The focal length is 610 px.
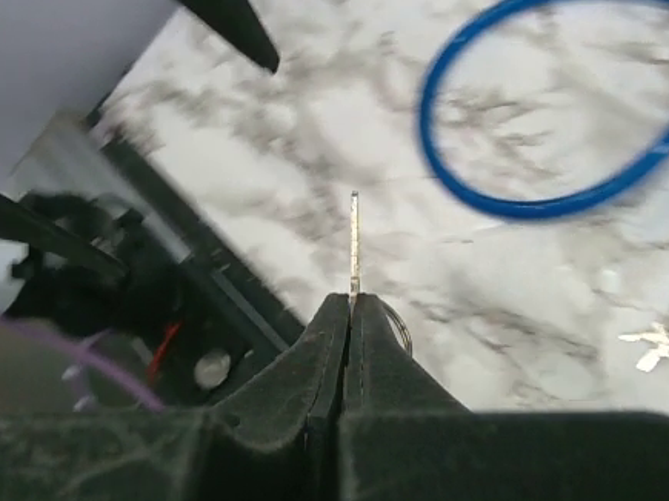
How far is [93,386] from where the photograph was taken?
539 millimetres

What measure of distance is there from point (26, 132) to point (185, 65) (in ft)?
0.674

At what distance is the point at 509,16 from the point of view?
450 mm

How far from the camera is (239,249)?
0.510 metres

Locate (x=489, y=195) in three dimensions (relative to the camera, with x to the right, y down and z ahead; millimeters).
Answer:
(109, -38, 416)

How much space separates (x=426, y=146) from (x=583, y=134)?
11.2 cm

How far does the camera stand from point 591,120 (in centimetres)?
39.6

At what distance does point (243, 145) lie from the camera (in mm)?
541

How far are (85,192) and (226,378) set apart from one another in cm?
27.2

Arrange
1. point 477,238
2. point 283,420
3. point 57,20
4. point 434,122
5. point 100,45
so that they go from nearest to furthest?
1. point 283,420
2. point 477,238
3. point 434,122
4. point 57,20
5. point 100,45

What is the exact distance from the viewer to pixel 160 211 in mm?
568

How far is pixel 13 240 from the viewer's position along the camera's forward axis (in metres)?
0.176

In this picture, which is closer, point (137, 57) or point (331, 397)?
point (331, 397)

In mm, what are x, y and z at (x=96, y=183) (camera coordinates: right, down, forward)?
(-237, -67, 618)

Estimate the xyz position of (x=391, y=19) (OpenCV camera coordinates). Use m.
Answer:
(0.048, -0.196, 0.503)

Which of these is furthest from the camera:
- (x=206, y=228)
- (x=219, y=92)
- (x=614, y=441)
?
(x=219, y=92)

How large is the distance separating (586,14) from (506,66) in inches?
2.65

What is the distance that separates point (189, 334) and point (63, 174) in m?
0.262

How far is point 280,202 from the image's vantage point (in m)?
0.502

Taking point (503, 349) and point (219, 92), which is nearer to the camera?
point (503, 349)

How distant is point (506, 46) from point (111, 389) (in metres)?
0.427

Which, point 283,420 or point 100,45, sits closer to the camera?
point 283,420

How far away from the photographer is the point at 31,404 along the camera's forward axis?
569 millimetres
